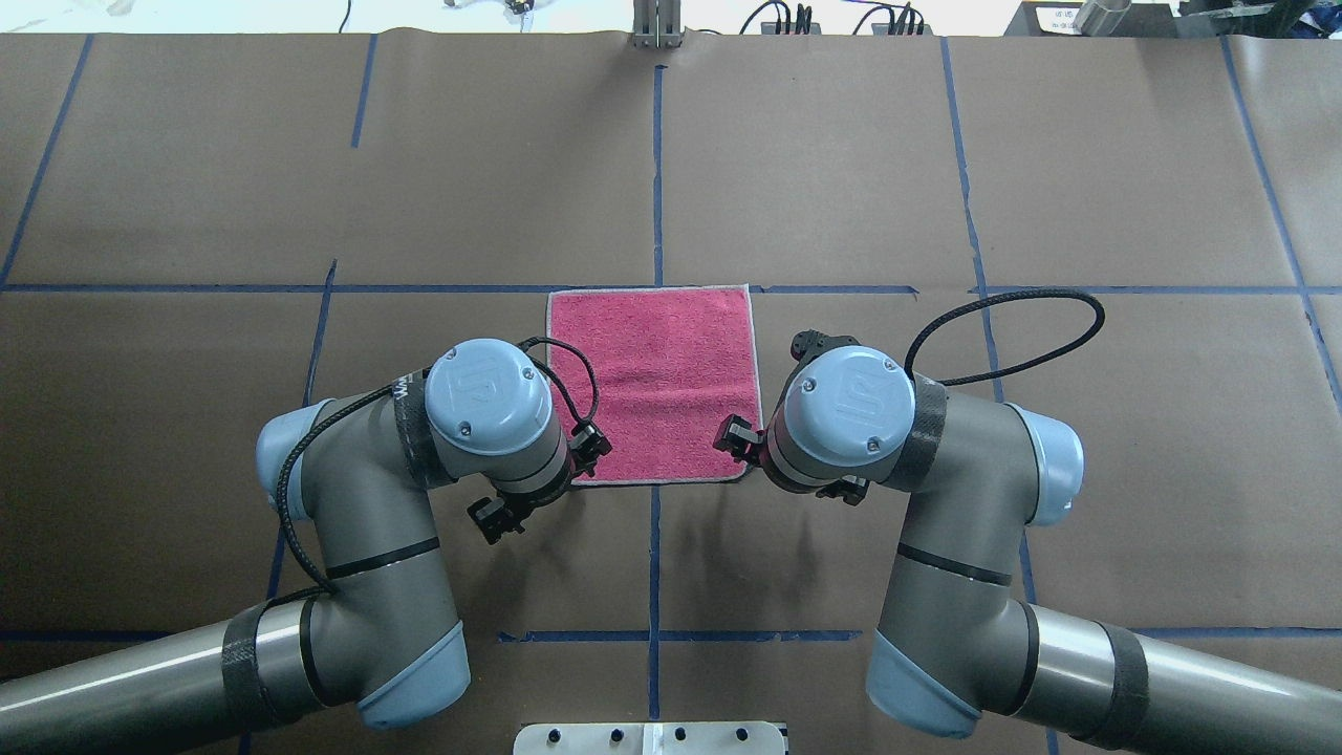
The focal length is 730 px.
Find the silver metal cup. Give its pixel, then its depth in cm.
(1096, 18), 108.1 cm
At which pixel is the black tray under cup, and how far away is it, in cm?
(1033, 19), 110.1 cm
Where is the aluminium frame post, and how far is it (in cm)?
(655, 23), 98.9 cm
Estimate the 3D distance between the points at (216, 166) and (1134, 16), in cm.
132.0
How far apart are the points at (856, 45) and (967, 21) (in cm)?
29.7
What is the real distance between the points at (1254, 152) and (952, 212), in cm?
42.9
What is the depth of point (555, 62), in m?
1.024
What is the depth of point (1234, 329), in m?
0.891
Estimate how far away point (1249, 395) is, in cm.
85.7
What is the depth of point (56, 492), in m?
0.796
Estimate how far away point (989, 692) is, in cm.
46.3
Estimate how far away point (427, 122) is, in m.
0.979
